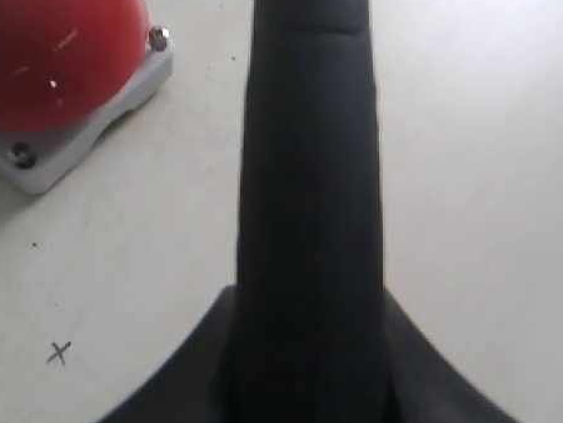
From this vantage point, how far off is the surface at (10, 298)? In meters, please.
0.243 m.
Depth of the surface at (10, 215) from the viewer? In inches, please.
9.9 in.
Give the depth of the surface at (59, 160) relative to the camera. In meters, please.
0.244 m.
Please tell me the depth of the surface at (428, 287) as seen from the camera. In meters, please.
0.283 m.
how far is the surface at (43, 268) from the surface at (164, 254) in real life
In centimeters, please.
4.6 cm.
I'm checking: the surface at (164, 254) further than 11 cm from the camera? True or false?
True.
